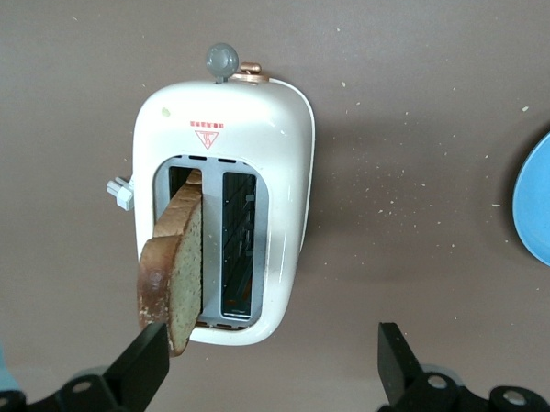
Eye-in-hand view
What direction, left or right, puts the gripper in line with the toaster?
Left.
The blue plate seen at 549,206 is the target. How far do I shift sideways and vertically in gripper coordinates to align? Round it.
Right 30cm, then up 3cm.
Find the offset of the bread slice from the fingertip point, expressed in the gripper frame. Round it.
Left 7cm, then up 2cm, then forward 5cm.
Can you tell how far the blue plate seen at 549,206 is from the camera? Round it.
~40cm.
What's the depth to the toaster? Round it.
~25cm.
